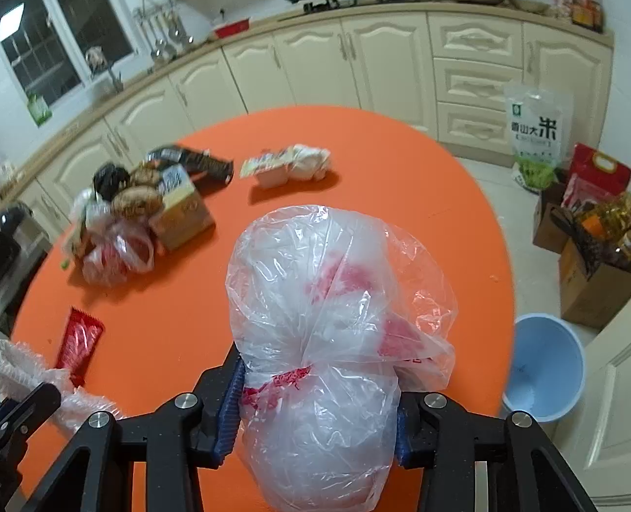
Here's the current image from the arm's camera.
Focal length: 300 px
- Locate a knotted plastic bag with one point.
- (331, 344)
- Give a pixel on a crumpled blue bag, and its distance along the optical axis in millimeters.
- There isn't a crumpled blue bag in this view.
